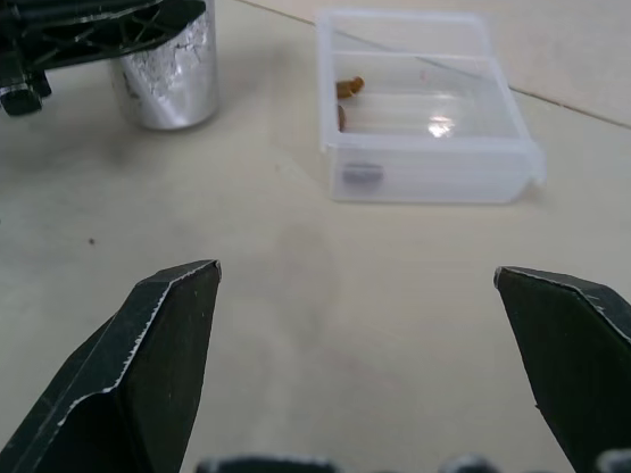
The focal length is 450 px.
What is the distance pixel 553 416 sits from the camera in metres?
0.081

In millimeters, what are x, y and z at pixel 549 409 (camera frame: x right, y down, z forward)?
(44, 32, 82)

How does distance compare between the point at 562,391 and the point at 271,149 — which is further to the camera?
the point at 271,149

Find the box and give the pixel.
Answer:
(420, 118)

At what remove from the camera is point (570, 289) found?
77 mm

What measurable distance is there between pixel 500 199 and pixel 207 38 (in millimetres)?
174

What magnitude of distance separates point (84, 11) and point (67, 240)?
9.9 cm

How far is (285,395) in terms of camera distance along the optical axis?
0.564 ft

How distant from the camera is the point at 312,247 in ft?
0.705

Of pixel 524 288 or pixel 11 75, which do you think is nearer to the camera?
pixel 524 288

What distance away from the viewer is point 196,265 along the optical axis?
9.6 cm

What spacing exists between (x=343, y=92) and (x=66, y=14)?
0.482 feet

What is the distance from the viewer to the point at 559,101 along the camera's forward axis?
0.299 m

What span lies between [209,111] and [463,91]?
0.157 m

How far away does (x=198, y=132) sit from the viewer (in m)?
0.256

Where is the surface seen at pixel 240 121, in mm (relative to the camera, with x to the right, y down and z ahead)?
(-44, -68, 263)

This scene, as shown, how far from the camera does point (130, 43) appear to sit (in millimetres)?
190

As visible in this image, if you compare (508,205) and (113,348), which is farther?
(508,205)
